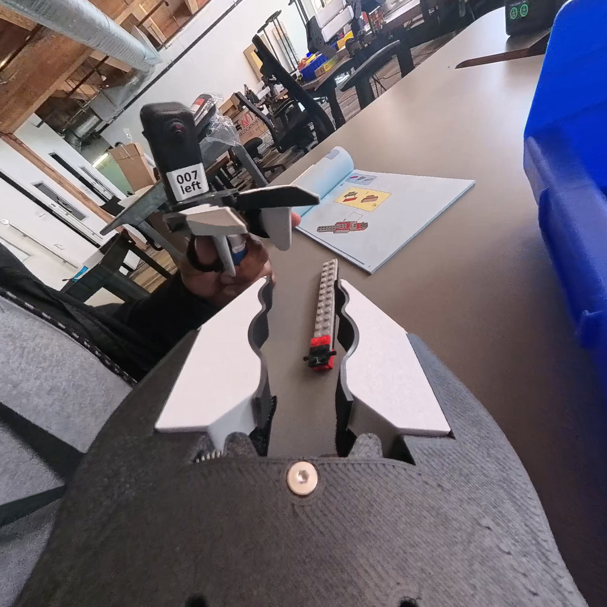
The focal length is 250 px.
Query: Camera-wise, the plate at [325, 315] or the point at [579, 382], which is closer? Answer in a sentence.
Result: It's the point at [579, 382].
Query: Taking 300in as the threshold, is the point at [15, 27] beyond it from the camera? (yes/no)
Result: no
Query: Determine the distance from the plate at [325, 315] to the point at [174, 434]. I need it in inches. Tell me briefly.
Result: ~6.7in
Query: Which has the lower depth value, the point at [174, 434] or the point at [552, 437]? Answer in a sentence.
Result: It's the point at [174, 434].
Query: Of the point at [145, 19] and the point at [434, 212], which lies nearer to the camera? Answer in a sentence.
Result: I'd say the point at [434, 212].
